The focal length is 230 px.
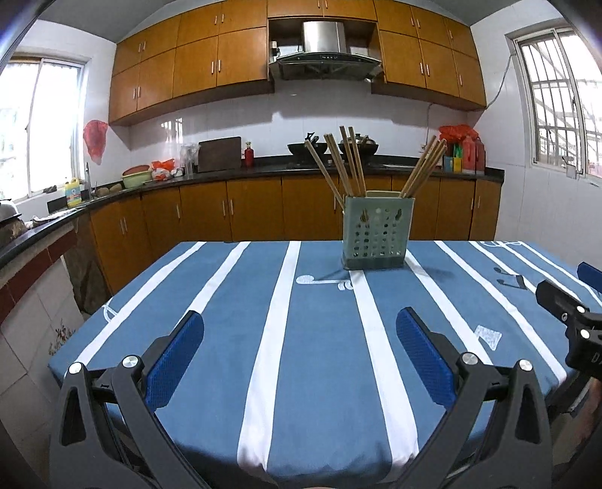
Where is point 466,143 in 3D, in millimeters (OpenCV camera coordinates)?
(1490, -901, 1537)

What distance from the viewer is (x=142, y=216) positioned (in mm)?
1527

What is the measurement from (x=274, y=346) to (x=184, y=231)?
1.606 meters

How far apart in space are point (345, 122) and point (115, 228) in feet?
6.689

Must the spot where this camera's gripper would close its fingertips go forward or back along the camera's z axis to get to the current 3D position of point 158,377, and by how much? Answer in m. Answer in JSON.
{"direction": "back", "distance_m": 0.068}

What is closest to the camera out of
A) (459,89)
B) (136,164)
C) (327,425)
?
(327,425)

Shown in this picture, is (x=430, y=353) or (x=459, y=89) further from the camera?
(x=459, y=89)

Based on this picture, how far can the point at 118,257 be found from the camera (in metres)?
1.249

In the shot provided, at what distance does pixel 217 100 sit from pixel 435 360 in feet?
7.576

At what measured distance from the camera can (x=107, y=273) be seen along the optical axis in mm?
1132

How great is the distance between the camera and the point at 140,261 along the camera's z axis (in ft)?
4.911

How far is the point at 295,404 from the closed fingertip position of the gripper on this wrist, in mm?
131

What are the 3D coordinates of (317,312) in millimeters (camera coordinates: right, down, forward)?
(25, 99, 325)

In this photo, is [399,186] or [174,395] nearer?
[174,395]

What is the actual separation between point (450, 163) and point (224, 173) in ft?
6.535

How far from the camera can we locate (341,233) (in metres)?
1.628

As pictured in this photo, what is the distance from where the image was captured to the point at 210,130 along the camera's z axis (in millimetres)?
1868

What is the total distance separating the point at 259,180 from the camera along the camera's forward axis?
1490mm

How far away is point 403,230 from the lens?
16.43 inches

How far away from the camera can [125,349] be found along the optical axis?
226 millimetres

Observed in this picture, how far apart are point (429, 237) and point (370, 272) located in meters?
1.500

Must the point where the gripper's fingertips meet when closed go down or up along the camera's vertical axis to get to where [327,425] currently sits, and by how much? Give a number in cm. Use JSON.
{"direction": "down", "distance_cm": 12.8}

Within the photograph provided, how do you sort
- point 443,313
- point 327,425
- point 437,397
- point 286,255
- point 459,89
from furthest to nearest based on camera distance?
point 459,89 > point 286,255 > point 443,313 > point 327,425 > point 437,397

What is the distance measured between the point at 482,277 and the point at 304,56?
1.721m

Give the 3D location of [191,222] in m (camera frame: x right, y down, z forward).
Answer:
(-0.806, -0.158, 1.588)

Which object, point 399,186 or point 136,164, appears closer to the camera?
point 399,186

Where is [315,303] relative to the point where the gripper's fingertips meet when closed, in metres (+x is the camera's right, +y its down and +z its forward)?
(0.024, 0.056, 0.216)
